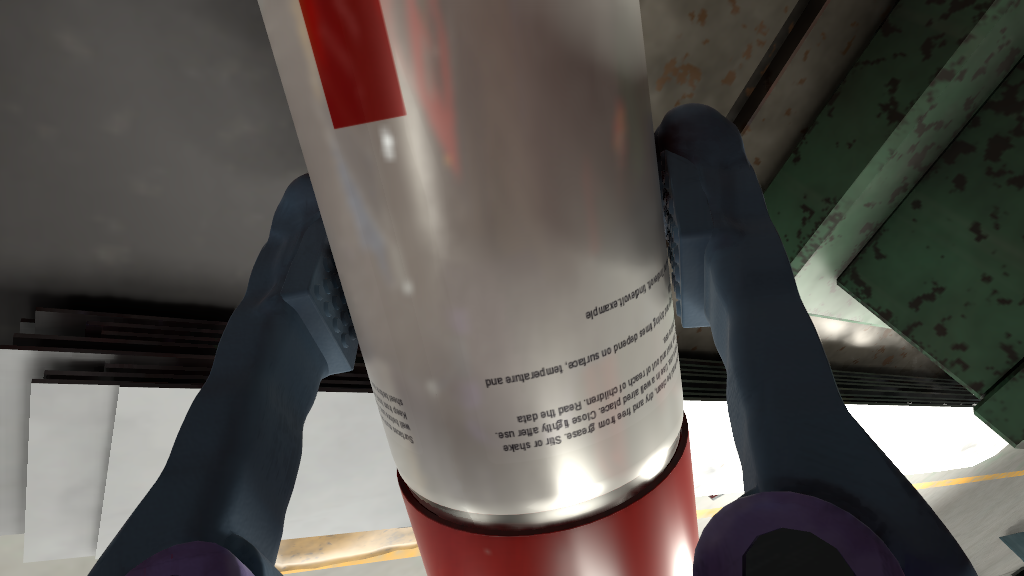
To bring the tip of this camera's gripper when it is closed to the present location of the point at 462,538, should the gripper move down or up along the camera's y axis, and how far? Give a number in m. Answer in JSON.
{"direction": "down", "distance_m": 0.066}

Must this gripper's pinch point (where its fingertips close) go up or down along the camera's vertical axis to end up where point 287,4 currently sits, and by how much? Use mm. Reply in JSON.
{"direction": "up", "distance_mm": 21}

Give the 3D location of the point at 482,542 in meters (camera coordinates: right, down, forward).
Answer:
(-0.005, 0.046, 0.107)

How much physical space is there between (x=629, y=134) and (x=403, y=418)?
0.204 ft

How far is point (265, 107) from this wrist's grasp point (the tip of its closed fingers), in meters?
0.110

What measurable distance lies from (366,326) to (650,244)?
5.1 centimetres

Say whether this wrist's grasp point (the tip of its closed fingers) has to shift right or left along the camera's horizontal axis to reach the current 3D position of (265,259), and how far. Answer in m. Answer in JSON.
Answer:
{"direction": "left", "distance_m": 0.047}

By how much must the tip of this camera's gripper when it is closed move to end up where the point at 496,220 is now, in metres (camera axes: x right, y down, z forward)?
(-0.001, 0.010, -0.048)

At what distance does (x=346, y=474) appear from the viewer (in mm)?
271

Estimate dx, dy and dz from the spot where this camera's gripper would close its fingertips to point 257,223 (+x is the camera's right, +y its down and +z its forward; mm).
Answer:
(-93, -4, 87)

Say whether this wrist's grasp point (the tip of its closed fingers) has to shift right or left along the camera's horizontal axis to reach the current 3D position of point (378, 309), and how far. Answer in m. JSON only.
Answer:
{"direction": "left", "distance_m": 0.021}

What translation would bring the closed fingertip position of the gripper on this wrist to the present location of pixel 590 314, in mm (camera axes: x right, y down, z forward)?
(14, 24, -40)

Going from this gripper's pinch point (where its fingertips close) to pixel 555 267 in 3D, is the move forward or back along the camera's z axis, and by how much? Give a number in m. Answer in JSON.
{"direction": "back", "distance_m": 0.044}

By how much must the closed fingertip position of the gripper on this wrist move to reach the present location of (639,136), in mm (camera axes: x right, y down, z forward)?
(22, -5, -38)

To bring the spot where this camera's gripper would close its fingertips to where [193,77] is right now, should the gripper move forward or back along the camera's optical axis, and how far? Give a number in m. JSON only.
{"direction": "forward", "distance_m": 0.050}

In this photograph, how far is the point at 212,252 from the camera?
222mm

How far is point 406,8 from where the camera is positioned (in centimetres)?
7.8

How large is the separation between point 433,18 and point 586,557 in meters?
0.091

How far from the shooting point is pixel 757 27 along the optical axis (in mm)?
251

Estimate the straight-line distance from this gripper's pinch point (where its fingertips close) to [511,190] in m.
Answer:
0.049
